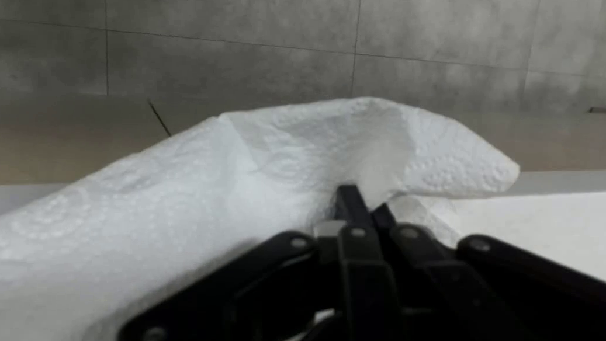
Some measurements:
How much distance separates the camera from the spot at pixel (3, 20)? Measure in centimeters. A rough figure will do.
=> The camera is 82 cm from the spot at pixel (3, 20).
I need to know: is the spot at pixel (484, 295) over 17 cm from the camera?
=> No.
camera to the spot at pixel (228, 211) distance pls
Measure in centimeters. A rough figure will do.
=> About 15 cm from the camera.
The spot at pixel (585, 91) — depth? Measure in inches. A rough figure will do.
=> About 57 in.
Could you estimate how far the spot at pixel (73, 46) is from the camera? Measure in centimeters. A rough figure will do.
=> 88 cm.
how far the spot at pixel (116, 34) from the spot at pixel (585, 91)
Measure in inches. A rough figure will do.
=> Somewhere around 57 in.
